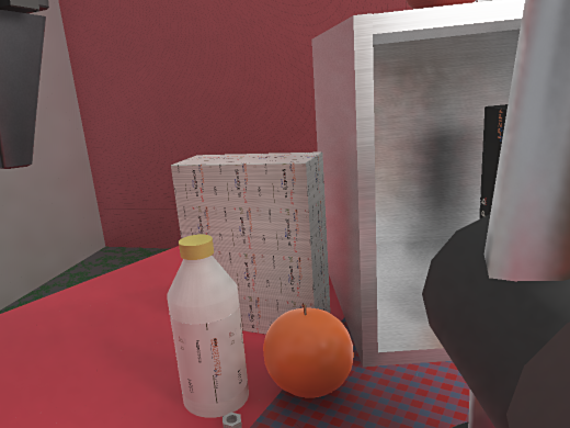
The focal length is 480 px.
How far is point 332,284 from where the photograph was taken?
2.275ft

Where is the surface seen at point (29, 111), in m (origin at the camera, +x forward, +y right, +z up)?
(0.223, -0.123, 0.049)

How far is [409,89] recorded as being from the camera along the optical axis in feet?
2.360

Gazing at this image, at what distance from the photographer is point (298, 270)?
0.531 meters

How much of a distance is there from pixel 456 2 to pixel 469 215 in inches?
14.94

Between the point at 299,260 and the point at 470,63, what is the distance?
1.326 ft

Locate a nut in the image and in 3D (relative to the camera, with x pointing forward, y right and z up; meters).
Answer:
[231, 423], at (0.428, -0.048, -0.187)

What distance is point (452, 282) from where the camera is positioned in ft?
0.951

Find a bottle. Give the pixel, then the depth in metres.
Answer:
(207,331), 0.411 metres

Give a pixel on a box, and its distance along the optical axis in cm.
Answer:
(261,227), 53.1 cm

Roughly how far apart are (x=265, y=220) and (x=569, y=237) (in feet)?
1.099

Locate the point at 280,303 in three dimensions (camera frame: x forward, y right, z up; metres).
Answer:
(0.552, -0.007, -0.102)

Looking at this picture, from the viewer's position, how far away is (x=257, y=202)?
524 mm

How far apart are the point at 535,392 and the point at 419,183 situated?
0.566 meters

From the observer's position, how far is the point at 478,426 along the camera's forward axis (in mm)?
286

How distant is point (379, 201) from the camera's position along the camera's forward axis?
76.4 centimetres

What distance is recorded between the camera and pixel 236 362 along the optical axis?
434mm
